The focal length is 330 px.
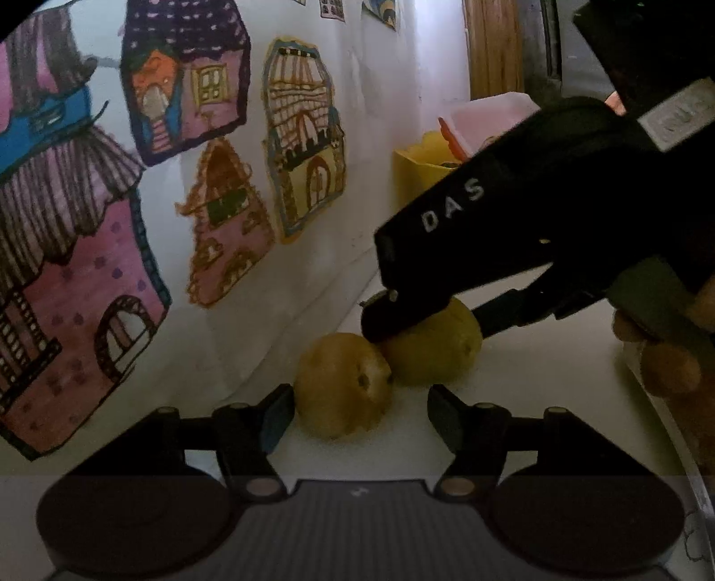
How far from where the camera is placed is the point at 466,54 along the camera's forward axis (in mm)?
324

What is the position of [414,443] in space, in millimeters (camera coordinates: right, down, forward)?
(27, 66, 151)

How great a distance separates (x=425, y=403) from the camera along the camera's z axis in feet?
0.561

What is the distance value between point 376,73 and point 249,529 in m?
0.308

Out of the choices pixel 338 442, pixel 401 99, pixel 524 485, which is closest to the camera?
pixel 524 485

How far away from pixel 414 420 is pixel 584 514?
0.125m

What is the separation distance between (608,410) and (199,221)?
22.2 cm

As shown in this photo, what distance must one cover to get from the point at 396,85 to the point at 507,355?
0.921ft

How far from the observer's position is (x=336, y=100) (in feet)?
0.577

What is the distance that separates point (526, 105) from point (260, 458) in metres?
0.397

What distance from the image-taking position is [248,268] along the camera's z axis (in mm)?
122

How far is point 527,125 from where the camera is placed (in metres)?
0.069

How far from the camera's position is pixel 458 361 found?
0.522ft

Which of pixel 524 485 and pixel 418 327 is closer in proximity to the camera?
pixel 524 485

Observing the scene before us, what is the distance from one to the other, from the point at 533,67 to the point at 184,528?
72.1 cm

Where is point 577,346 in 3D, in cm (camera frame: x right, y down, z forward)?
(15.1, 2.6, 19.3)

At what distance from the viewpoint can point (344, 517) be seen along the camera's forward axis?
4.9 centimetres

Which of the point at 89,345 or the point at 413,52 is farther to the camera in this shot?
the point at 413,52

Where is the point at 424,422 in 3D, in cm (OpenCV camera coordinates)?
(3.3, 5.8, 16.1)

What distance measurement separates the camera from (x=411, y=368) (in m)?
0.163

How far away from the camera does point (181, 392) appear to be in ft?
0.323

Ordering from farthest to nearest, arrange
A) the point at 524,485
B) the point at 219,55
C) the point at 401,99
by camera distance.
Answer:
the point at 401,99 > the point at 219,55 > the point at 524,485

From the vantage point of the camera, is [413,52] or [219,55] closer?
[219,55]
